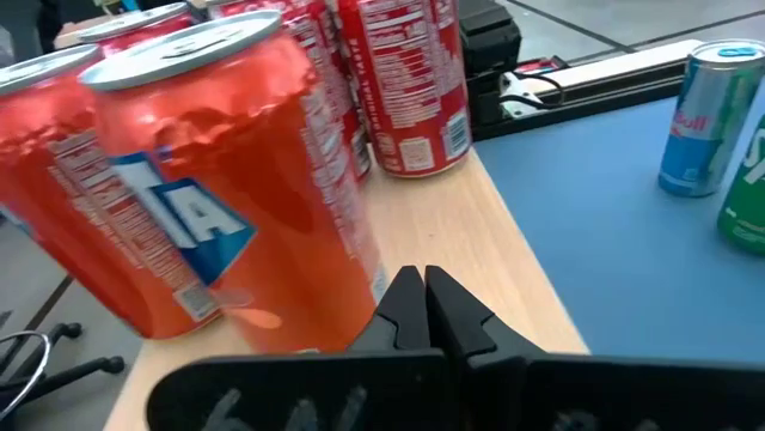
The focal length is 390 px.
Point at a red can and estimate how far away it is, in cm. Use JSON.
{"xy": [399, 35], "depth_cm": 18.5}
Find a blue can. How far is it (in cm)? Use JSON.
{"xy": [726, 61], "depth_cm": 31.0}
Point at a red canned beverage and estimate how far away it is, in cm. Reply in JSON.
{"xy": [227, 151], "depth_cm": 9.1}
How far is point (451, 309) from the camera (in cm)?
7.8
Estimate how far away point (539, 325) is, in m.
0.151
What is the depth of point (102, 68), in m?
0.100
